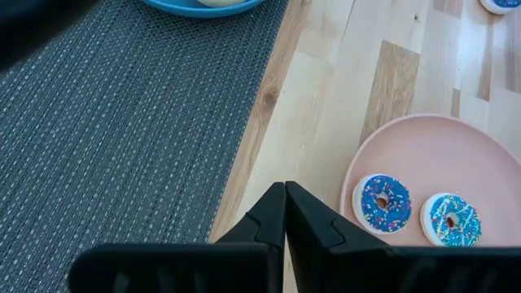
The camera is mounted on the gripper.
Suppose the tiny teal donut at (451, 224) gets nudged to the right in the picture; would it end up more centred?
No.
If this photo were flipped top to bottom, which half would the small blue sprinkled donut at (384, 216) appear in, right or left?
Right.
